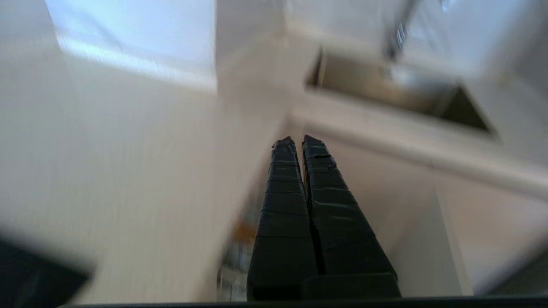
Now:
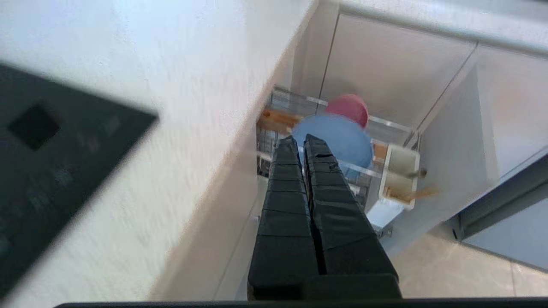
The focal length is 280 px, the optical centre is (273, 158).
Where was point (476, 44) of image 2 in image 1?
[431, 169]
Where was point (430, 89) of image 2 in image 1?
[394, 204]
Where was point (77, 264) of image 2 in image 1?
out of view
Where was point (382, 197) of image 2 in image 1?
out of view
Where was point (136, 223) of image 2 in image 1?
out of view
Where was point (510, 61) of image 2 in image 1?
[462, 186]
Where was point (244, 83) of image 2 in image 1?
[205, 231]
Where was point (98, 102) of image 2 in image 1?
[22, 256]
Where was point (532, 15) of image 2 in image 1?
[473, 151]
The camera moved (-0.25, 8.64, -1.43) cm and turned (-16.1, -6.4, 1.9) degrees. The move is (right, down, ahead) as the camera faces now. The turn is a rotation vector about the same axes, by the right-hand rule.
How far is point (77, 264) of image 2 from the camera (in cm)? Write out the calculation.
Match in image 1: out of view, so can't triangulate
Depth by eye ≈ 22.8 cm
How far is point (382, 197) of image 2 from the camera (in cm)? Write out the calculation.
Match in image 1: out of view, so can't triangulate
Depth by eye ≈ 59.1 cm
